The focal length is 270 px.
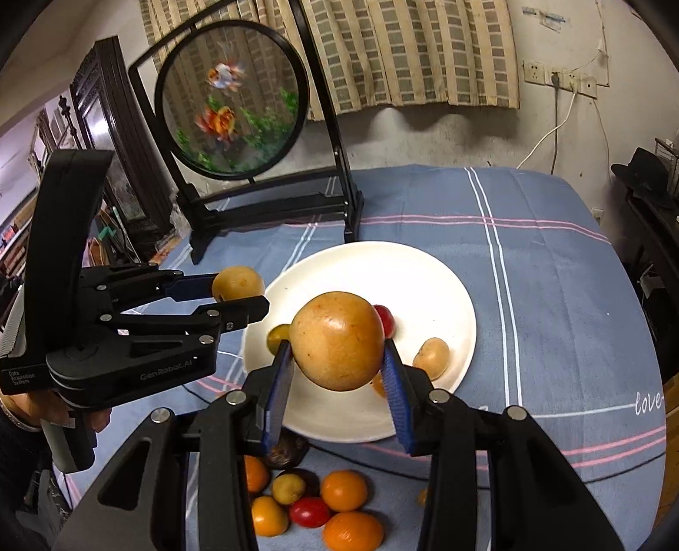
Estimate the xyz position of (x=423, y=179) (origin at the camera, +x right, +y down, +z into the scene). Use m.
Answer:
(0.168, -0.193, 0.492)

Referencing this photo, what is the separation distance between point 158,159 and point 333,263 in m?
1.554

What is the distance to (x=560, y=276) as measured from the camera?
0.257m

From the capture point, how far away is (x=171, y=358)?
93mm

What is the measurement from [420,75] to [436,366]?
86.8cm

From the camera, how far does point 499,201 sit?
383mm

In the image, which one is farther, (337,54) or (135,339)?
(337,54)

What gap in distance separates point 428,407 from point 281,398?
50 mm

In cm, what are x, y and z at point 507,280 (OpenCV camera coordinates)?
(20.8, 0.5, 28.4)

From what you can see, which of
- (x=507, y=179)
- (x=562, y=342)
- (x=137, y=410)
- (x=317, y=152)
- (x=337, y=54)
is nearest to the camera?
(x=562, y=342)

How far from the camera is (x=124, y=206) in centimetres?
133.7

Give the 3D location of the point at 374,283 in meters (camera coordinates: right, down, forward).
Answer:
(0.044, 0.010, 0.340)

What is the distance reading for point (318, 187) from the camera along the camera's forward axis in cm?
59.2

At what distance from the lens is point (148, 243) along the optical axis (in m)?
1.480

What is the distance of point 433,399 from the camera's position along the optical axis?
71 mm

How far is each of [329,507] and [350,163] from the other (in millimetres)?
1140

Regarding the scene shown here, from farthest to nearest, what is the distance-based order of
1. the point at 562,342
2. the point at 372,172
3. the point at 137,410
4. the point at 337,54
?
the point at 337,54
the point at 372,172
the point at 137,410
the point at 562,342

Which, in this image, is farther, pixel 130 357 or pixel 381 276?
pixel 381 276

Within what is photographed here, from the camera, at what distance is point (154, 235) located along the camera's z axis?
1.389 metres

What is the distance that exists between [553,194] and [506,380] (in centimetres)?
39.4

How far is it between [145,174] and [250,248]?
1299 mm

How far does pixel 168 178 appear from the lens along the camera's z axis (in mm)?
1333
